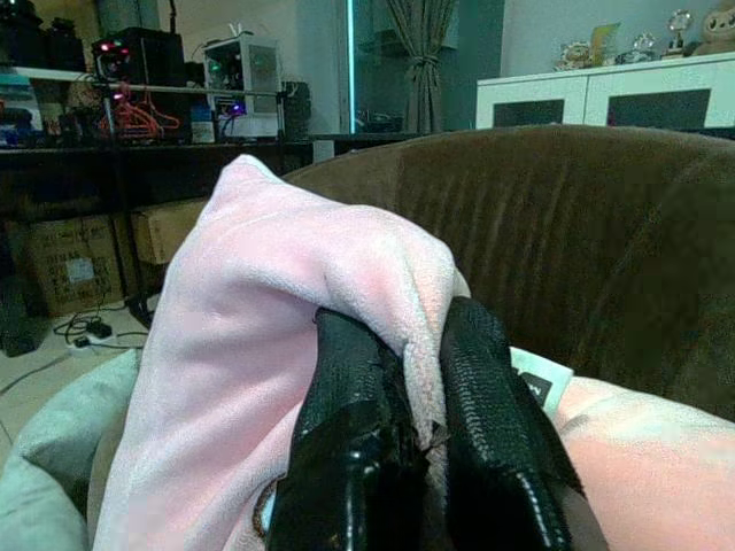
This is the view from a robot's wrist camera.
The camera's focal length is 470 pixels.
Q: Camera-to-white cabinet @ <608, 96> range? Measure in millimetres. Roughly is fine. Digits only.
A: 1337
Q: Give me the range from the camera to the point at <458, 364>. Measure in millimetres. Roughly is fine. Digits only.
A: 67
